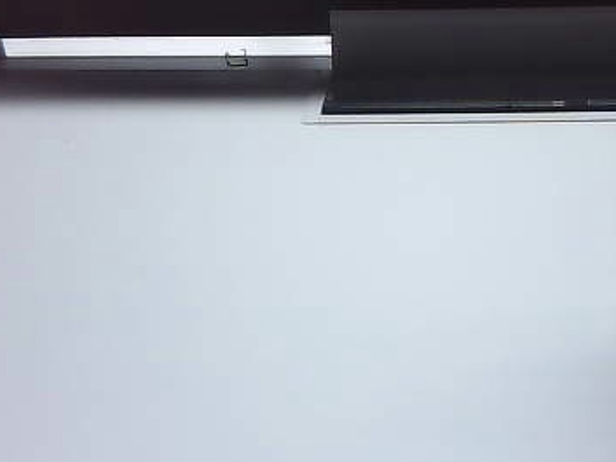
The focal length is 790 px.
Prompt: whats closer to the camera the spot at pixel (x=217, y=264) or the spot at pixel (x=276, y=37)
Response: It looks like the spot at pixel (x=217, y=264) is nearer.

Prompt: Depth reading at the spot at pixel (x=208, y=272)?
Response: Approximately 427 millimeters.

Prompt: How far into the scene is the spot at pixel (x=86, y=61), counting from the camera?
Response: Roughly 750 millimeters.

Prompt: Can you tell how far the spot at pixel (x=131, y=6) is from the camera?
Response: 701 millimeters, roughly.

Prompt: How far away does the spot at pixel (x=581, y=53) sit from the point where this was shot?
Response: 637 millimeters.

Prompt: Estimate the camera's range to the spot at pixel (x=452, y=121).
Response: Close to 581 millimeters.

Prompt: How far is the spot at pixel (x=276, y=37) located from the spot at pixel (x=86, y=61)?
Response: Roughly 179 millimeters in a straight line.

